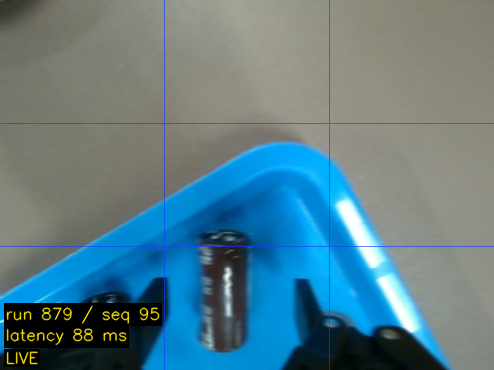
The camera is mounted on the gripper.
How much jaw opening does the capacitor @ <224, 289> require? 2.5 centimeters
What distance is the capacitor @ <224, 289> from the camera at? 15.9 centimeters
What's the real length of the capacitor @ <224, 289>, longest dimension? 6.6 centimeters
